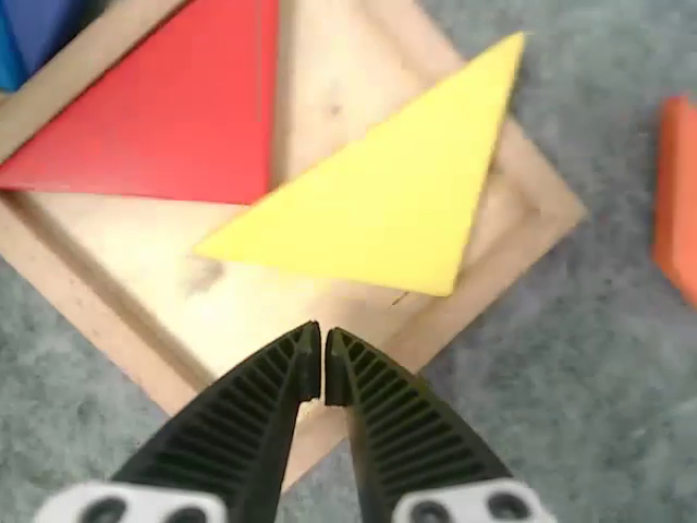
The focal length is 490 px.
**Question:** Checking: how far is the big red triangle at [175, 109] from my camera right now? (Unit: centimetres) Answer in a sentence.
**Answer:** The distance from the camera to the big red triangle at [175, 109] is 13.9 centimetres.

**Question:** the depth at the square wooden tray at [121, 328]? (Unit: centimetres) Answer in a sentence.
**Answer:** The range from the camera to the square wooden tray at [121, 328] is 13.6 centimetres.

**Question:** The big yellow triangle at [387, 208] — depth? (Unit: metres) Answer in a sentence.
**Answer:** The big yellow triangle at [387, 208] appears at a camera distance of 0.143 metres.

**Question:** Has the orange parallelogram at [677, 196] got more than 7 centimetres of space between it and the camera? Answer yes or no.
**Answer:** Yes.

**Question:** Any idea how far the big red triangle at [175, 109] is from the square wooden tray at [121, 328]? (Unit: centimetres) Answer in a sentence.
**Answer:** A straight line from the big red triangle at [175, 109] to the square wooden tray at [121, 328] would be 6.3 centimetres long.

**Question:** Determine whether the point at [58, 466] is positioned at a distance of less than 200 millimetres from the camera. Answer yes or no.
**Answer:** Yes.

